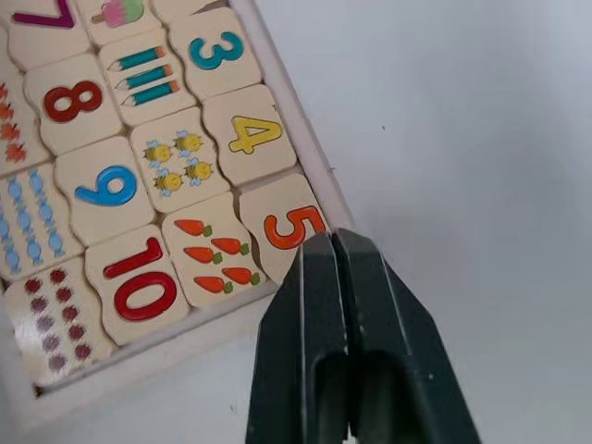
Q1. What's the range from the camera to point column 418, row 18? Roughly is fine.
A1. 16 centimeters

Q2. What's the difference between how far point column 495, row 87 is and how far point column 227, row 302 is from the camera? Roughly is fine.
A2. 3 centimeters

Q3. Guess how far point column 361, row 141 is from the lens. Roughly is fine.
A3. 15 centimeters

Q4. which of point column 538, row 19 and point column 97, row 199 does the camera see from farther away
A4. Point column 538, row 19

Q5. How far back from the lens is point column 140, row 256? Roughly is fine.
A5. 13 centimeters

